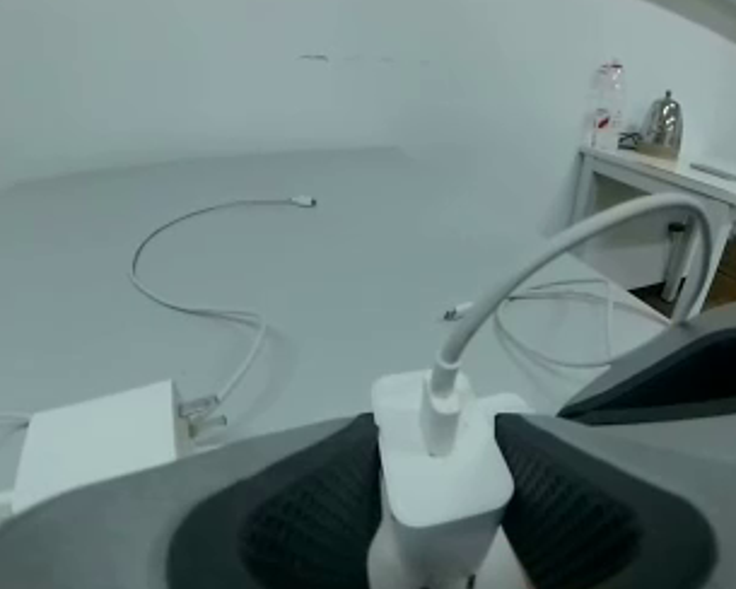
Between point <553, 141> and the charger at <440, 481>, the one that comes first in depth is the charger at <440, 481>.
The distance between the lens and point <196, 37> is 75.6 cm.
Checking point <667, 230> against point <553, 505>, the farther from the camera turns out to be point <667, 230>.
Point <546, 71> is at a depth of 88.8 cm.
From the viewpoint of this photo, point <377, 27> is 79.6 cm away.
The z-distance from the camera to point <633, 37> is 83.8 cm.
